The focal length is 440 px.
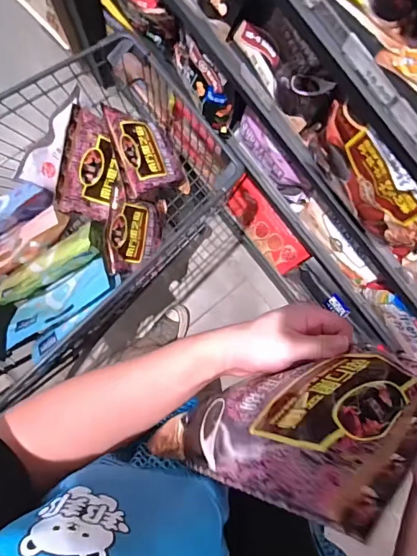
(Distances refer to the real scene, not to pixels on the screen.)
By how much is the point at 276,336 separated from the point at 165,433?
14.2cm

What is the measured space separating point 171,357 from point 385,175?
431mm

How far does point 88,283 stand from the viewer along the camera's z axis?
89.0cm

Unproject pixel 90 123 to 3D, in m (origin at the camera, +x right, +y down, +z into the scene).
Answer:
(-0.240, -0.313, 0.910)

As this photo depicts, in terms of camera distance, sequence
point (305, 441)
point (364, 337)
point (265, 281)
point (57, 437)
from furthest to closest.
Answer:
point (265, 281) → point (364, 337) → point (57, 437) → point (305, 441)

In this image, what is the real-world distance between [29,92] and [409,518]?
0.849 meters

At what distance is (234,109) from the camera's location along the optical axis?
1.036 metres

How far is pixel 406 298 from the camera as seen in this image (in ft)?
2.806

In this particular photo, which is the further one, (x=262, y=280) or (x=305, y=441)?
(x=262, y=280)

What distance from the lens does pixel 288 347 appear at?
1.285ft

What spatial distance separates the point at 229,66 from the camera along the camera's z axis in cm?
85.4

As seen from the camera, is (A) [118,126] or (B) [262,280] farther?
(B) [262,280]

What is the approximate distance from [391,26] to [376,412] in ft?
1.655

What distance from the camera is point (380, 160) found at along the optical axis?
0.632 metres

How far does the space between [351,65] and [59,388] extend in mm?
522

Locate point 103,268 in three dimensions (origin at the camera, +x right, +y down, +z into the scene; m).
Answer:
(-0.215, -0.018, 0.894)

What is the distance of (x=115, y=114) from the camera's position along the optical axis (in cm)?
91.9

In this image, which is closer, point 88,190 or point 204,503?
point 204,503

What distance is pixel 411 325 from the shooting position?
90.2cm

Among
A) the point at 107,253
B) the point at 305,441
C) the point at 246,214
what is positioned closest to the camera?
the point at 305,441

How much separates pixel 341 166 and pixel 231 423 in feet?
1.668

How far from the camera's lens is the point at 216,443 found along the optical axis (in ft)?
1.145

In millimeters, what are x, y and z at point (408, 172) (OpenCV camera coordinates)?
(272, -143, 601)
